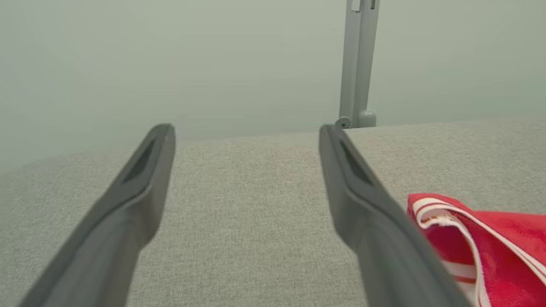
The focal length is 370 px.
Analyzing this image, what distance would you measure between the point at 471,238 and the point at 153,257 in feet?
0.761

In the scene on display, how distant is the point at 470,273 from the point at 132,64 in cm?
65.8

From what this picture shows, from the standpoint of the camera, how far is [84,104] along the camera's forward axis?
2.387 feet

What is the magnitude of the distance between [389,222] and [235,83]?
69.9 centimetres

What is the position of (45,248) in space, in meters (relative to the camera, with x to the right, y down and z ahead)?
(-0.205, 0.087, 0.317)

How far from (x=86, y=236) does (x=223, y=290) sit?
229 millimetres

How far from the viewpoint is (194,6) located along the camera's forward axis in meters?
0.658

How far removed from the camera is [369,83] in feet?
2.642

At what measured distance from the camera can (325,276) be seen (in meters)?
0.291

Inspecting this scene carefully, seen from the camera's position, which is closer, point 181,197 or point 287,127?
point 181,197

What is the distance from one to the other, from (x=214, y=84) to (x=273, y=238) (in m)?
0.490

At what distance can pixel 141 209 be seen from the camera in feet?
0.252

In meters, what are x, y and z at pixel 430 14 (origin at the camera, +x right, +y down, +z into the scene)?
(0.320, -0.283, 0.741)

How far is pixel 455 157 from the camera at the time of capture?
432mm

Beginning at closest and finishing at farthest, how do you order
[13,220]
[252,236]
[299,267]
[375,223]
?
[375,223]
[299,267]
[252,236]
[13,220]

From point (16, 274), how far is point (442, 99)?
847 mm

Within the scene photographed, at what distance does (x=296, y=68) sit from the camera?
0.751m

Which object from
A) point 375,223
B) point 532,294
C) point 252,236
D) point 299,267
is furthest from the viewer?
point 252,236

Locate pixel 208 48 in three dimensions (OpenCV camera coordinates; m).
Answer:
(-0.127, -0.212, 0.703)

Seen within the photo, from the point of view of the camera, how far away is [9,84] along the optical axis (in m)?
0.681

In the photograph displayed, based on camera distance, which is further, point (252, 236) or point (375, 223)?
point (252, 236)

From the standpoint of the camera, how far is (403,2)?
721 mm
